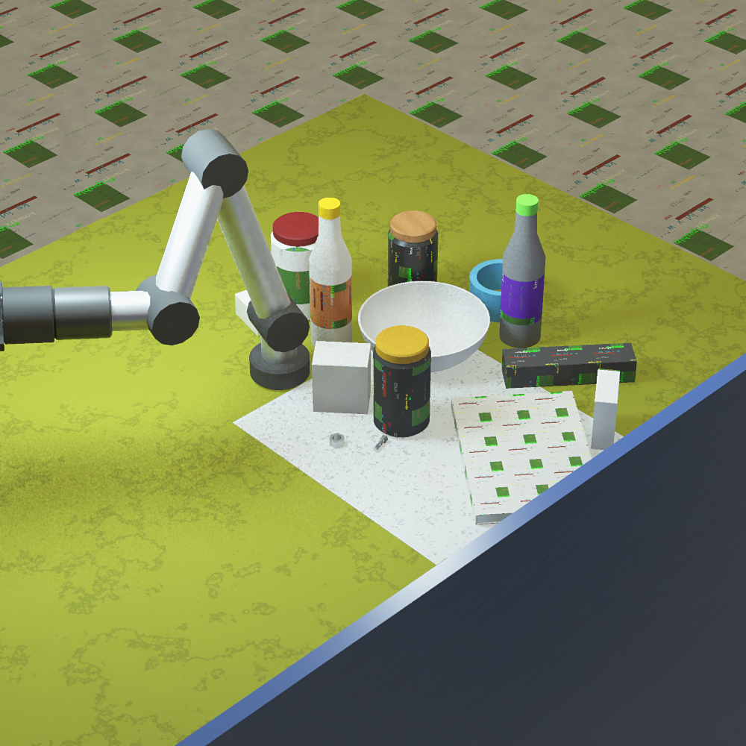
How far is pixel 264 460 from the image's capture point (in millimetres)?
2573

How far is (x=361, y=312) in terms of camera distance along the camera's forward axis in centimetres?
274.3

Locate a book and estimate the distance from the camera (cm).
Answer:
(516,447), 256.7 cm

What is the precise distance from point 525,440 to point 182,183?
85.9 cm

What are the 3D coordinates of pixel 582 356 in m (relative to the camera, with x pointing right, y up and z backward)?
(0.293, 0.023, -2.696)

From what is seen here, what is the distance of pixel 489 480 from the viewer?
2.51m

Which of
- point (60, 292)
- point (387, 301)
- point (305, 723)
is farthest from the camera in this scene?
point (387, 301)

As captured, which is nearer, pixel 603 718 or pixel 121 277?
pixel 603 718

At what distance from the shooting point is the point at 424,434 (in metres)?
2.62

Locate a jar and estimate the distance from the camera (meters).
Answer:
[401, 381], 2.546 meters

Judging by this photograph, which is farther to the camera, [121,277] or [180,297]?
[121,277]

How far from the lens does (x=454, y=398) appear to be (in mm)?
2653

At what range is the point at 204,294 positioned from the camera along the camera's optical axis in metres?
2.89

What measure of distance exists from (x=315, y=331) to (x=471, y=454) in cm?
34.0

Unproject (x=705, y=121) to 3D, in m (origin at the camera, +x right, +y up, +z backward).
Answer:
(0.897, 0.680, -5.211)

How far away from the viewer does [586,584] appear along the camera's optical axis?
7.187ft

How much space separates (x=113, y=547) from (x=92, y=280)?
23.90 inches

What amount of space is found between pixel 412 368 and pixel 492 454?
6.22 inches

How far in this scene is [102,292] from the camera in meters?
2.43
